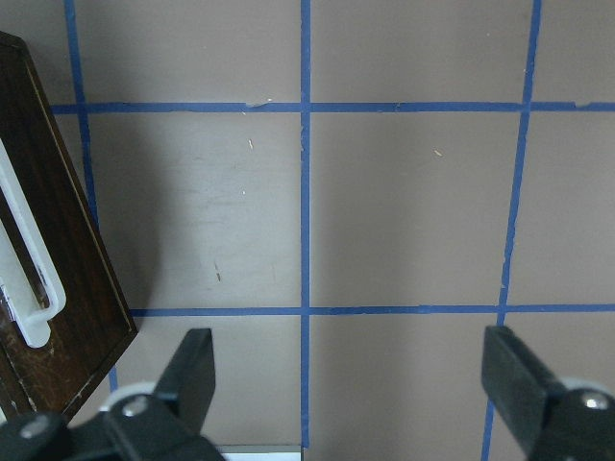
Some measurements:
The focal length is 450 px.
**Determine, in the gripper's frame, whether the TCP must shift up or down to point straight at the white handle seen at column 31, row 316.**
down

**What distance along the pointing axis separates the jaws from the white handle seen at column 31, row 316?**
approx. 0.182m

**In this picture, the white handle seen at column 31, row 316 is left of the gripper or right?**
left

